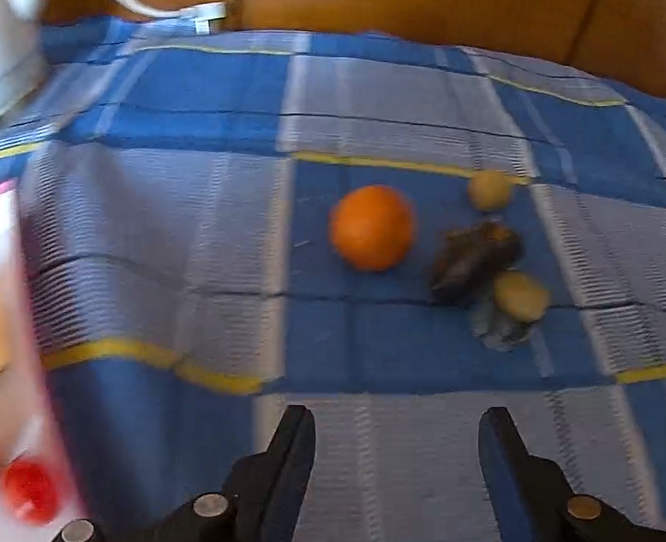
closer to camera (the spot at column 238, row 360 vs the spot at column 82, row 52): the spot at column 238, row 360
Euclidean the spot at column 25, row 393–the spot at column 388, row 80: 345 millimeters
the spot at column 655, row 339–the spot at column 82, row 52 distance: 547 millimeters
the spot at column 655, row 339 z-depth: 222 millimeters
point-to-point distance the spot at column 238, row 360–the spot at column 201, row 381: 21 millimeters
